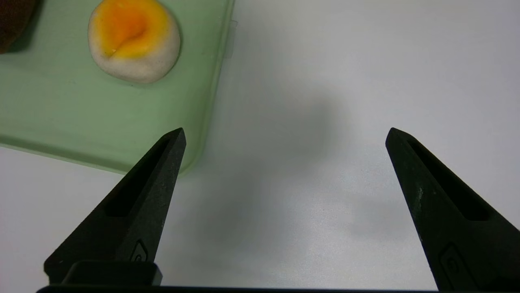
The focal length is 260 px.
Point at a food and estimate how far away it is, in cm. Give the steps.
Pixel: (134, 38)
Edges: (88, 41), (180, 41)
Span in pixels = 180 - 88 = 92 px
True span ≈ 6.4 cm
Depth = focal length · true span / span in pixels = 260 · 6.4 / 92 = 18.1 cm
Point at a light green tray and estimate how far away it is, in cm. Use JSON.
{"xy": [89, 119], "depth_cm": 22.4}
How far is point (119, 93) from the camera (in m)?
0.221
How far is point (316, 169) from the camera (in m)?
0.210
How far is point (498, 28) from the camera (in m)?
0.200
